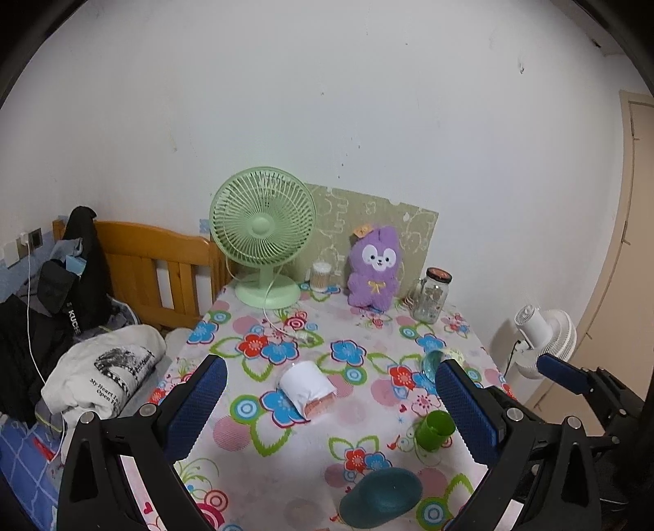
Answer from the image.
Q1. Compared with the spot at pixel (416, 130), is the spot at pixel (244, 358) farther from the camera?
A1. nope

Q2. What is the distance between the spot at pixel (199, 455) and the spot at pixel (360, 150), measured point to point? Use a full sentence.
A2. The direct distance between the spot at pixel (199, 455) and the spot at pixel (360, 150) works out to 28.4 inches.

Q3. Estimate the real-world distance between the spot at pixel (416, 130) and the spot at pixel (410, 278). Use a full sentence.
A3. The spot at pixel (410, 278) lies at a distance from the spot at pixel (416, 130) of about 17.5 inches.

Q4. Compute the depth of the spot at pixel (410, 278) in camera coordinates. Use a full sentence.
A4. The spot at pixel (410, 278) appears at a camera distance of 29.6 inches.

